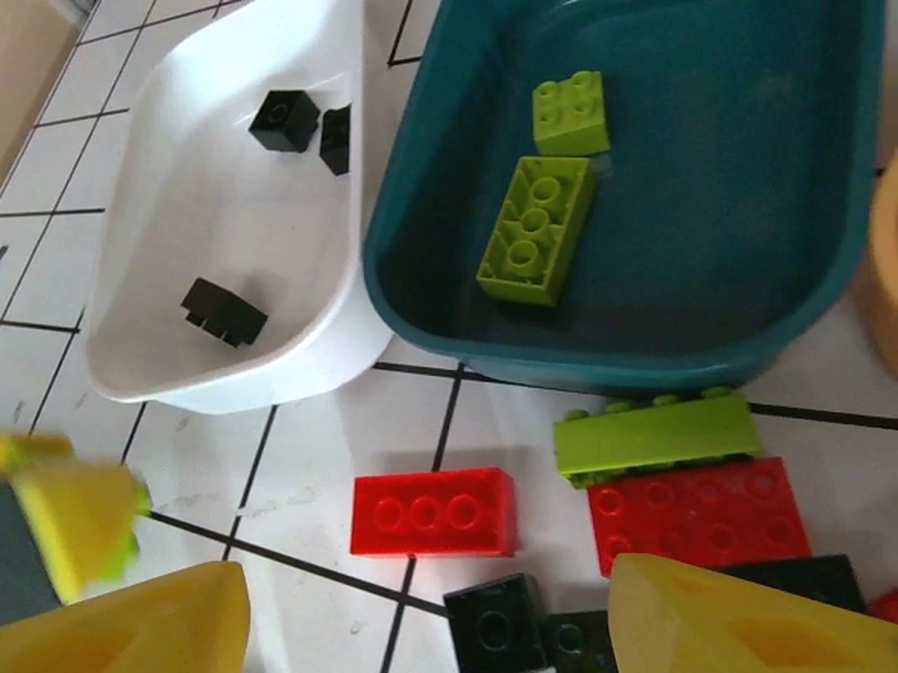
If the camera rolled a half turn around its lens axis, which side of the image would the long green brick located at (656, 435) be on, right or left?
left
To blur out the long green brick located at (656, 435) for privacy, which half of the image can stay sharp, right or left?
left
